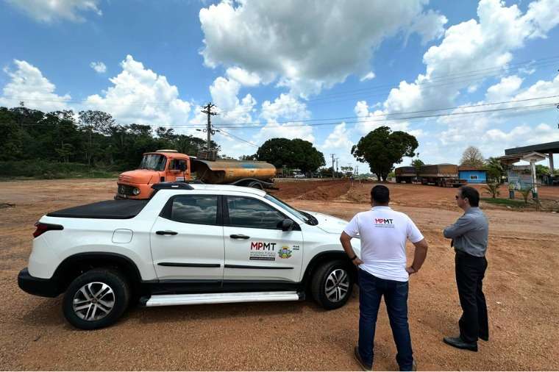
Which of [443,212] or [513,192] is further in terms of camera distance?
[513,192]

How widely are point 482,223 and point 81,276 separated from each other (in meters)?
4.25

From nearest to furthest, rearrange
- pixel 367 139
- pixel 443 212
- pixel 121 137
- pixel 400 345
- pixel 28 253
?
pixel 400 345 → pixel 28 253 → pixel 443 212 → pixel 367 139 → pixel 121 137

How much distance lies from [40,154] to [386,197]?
74.2m

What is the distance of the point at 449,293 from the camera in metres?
3.79

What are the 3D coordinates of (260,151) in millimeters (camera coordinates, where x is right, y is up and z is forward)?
(-5586, 10405, 76625)

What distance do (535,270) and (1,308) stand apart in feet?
27.3

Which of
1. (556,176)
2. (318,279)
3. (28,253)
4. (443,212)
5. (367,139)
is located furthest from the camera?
(367,139)

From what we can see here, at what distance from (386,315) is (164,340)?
2596 mm

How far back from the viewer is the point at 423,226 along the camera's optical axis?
28.1ft

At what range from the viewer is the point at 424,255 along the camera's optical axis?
236cm

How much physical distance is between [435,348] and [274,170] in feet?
45.6

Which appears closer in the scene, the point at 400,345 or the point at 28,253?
the point at 400,345

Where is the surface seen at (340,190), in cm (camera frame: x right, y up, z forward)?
(577, -45, 2417)

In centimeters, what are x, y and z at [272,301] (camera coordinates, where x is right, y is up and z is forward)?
(-8, -138, 308)

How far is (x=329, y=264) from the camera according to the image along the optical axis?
130 inches

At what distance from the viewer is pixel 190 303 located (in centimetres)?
284

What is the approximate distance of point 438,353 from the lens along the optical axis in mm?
2557

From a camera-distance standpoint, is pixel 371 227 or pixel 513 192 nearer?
pixel 371 227

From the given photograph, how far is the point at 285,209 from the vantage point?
3.52 meters

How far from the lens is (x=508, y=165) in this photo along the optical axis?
20.3 meters

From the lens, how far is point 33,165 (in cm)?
3928

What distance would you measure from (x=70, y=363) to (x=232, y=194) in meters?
2.22
